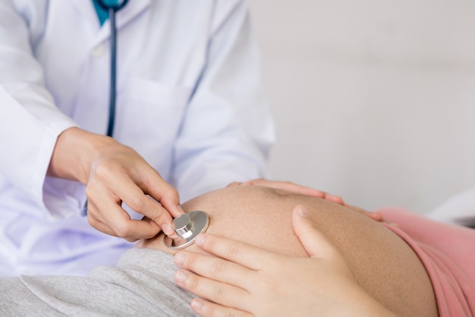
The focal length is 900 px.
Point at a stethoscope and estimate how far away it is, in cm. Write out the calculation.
Pixel: (187, 229)
Opposite edges: (167, 246), (206, 213)
Span in pixels = √((206 - 167)² + (246 - 213)²) = 51 px
Real span ≈ 4.5 cm
Distance from the camera = focal length × real span / span in pixels = 900 × 4.5 / 51 = 79.4 cm
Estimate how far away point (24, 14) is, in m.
0.973
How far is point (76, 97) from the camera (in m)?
1.009
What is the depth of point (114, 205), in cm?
77.1
